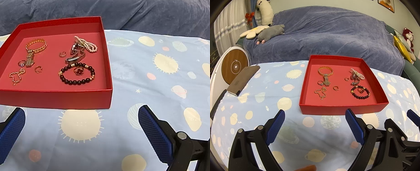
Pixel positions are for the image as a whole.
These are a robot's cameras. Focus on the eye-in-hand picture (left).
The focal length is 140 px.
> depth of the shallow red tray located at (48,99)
193 mm
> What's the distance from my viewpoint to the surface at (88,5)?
678 mm
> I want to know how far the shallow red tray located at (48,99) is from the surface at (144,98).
158 mm
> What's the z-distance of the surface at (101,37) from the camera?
342 mm
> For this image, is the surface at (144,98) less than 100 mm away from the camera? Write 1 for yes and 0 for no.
0
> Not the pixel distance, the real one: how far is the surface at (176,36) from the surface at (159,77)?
208 mm
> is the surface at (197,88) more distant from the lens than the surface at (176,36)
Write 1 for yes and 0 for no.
0
